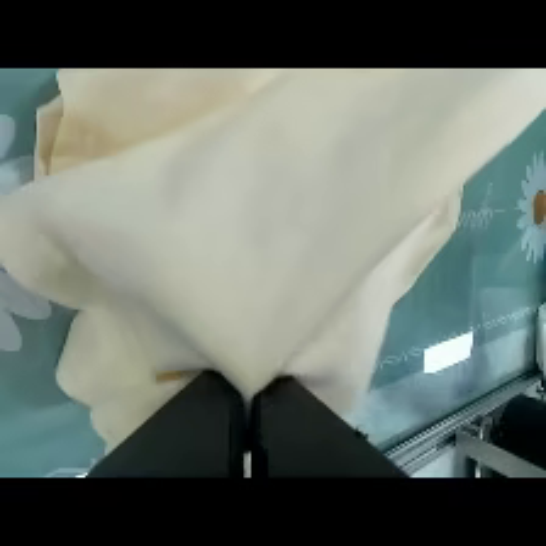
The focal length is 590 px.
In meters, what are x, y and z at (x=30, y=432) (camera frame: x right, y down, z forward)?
(-0.103, 0.069, 0.268)

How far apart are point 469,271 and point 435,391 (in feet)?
0.40

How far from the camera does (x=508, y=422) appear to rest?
0.65 m

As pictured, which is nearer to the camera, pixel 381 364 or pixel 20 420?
pixel 20 420

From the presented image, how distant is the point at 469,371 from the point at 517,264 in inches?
5.99

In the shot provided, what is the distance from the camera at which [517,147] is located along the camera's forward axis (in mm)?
634

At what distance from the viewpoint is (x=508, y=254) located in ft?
2.11

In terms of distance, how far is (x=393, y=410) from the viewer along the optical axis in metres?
0.50

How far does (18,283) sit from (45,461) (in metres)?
0.09

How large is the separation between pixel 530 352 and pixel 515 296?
0.09 m

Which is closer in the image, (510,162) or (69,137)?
(69,137)

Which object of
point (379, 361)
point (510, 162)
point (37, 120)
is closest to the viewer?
point (37, 120)

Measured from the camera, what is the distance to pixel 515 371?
0.69m

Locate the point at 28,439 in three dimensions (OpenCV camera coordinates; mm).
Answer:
(-104, 72, 268)

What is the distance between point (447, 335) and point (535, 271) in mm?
225

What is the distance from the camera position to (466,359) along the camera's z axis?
0.59 m

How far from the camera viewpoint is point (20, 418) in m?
0.27

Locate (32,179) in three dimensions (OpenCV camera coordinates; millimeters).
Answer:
(-97, -45, 257)

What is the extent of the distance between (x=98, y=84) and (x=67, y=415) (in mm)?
155

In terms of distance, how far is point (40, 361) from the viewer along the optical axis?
0.27m

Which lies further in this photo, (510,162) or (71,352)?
(510,162)

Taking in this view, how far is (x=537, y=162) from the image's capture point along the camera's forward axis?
67.8cm

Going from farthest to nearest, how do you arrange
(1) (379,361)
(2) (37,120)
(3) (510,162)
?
(3) (510,162) > (1) (379,361) > (2) (37,120)
